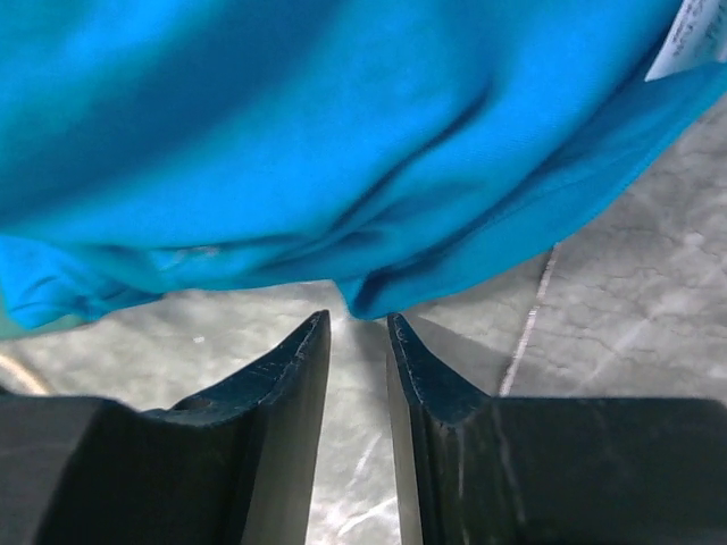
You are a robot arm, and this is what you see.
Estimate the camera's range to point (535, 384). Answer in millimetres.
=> 140 millimetres
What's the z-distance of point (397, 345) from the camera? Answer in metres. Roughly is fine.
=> 0.11 metres
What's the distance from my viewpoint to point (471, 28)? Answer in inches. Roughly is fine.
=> 4 inches
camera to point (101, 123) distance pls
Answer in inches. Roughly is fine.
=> 4 inches
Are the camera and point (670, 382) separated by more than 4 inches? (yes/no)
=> Yes
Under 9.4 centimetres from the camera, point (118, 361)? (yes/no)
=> No
